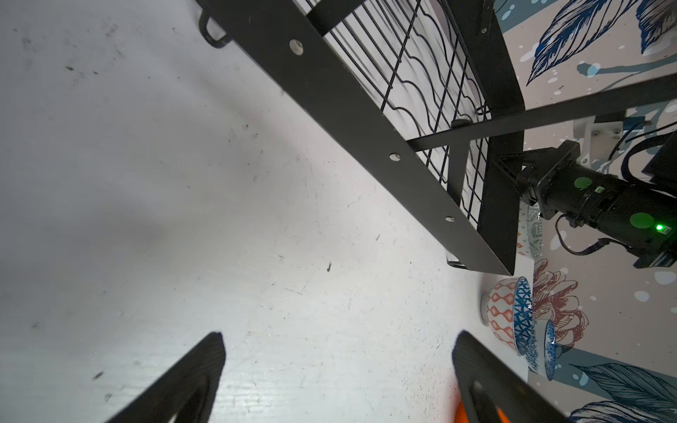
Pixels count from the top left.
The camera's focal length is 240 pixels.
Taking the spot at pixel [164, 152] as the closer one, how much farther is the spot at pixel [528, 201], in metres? 0.195
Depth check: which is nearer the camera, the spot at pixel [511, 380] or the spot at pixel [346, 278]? spot at pixel [511, 380]
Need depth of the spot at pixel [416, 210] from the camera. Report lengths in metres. 0.210
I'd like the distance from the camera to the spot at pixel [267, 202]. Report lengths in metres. 0.174
